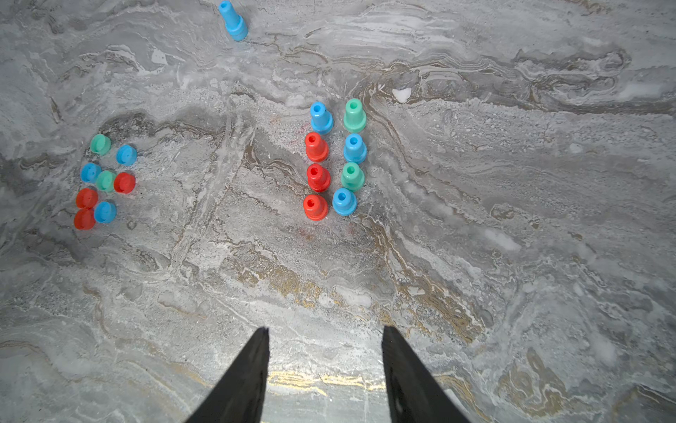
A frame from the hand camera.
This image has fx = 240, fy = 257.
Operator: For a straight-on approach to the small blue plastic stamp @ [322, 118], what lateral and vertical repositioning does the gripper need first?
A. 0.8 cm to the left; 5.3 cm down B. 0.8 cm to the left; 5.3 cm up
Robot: B. 0.8 cm to the left; 5.3 cm up
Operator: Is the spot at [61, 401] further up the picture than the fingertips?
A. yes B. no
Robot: B. no
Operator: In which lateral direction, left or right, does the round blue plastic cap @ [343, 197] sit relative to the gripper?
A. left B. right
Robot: B. right
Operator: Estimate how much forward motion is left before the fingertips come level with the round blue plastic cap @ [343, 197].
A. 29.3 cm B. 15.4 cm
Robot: B. 15.4 cm
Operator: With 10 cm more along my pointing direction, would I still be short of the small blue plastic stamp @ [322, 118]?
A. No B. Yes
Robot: B. Yes
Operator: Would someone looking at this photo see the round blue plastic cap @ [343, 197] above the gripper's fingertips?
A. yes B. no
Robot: A. yes
